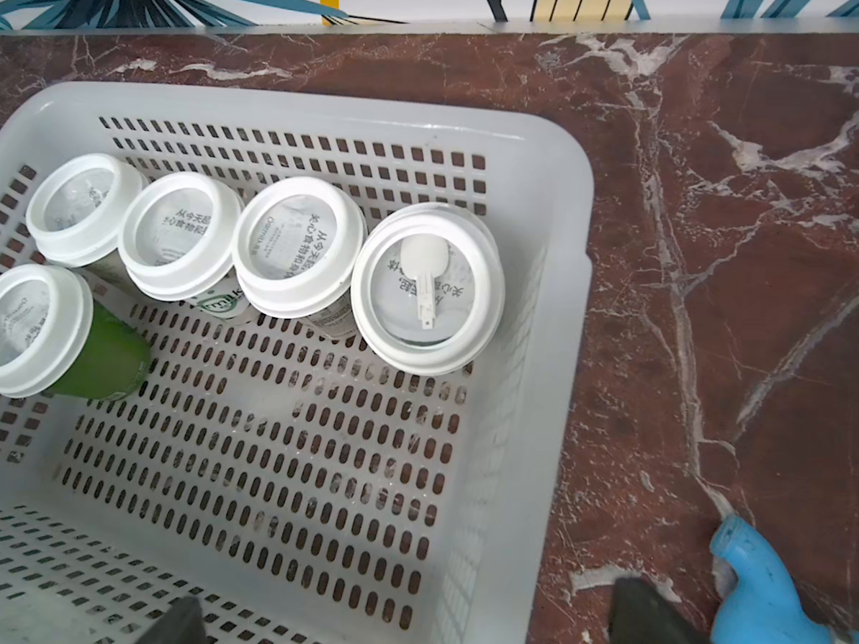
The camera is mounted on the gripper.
Sweeping the small white spoon @ column 420, row 277 closer to the blue plastic nozzle @ column 776, row 620: fingers go on which side of the small white spoon @ column 420, row 277, right or left, in the camera view?
Answer:
left
Is the small white spoon @ column 420, row 277's pixel column index in the image lower than the blue plastic nozzle @ column 776, row 620's?
Answer:
yes
If a level laser beam moves upward across the image from its bottom, which of the blue plastic nozzle @ column 776, row 620 or the small white spoon @ column 420, row 277 does it cross first?
Answer:
the blue plastic nozzle
